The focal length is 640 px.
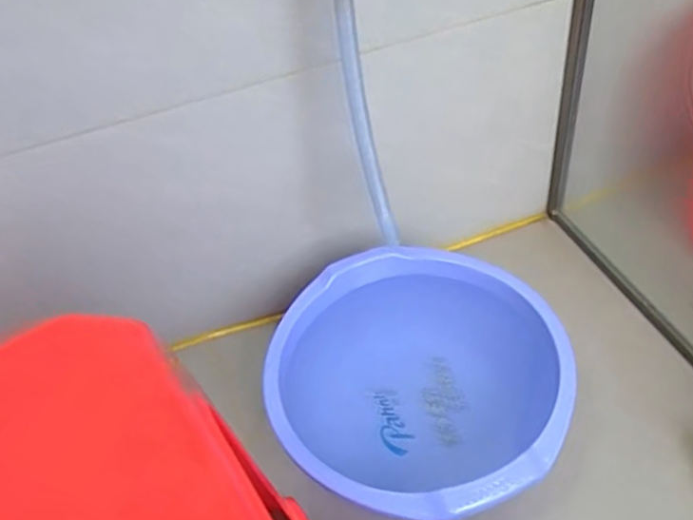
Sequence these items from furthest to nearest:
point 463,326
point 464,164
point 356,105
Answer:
point 464,164 → point 463,326 → point 356,105

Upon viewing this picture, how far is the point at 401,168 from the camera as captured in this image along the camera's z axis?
0.880m

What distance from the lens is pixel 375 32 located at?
725mm

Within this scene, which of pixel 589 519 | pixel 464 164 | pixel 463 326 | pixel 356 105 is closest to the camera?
pixel 356 105

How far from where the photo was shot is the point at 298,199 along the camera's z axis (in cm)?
88.6

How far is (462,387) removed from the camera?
83.0 centimetres

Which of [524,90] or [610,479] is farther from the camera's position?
[524,90]

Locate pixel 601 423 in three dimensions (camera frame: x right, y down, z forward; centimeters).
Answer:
(32.9, 21.1, 80.7)

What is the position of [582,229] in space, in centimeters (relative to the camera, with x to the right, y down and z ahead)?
(38.9, -5.0, 103.0)

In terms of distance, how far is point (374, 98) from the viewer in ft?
2.564

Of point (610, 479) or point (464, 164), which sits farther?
point (464, 164)

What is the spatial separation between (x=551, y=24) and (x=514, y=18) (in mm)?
65

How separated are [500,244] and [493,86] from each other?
281 mm

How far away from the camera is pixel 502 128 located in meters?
0.910

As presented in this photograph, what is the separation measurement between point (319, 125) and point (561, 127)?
1.288 feet

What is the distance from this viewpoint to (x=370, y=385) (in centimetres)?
83.6

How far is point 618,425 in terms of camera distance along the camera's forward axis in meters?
0.802

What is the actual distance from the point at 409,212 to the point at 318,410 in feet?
1.031

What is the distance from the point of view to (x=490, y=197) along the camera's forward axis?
0.998 meters

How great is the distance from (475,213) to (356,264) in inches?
10.97

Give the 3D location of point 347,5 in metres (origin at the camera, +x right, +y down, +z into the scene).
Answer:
(0.002, -0.249, 0.621)

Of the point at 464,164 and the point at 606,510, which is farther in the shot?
the point at 464,164

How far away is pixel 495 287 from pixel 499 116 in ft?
0.838
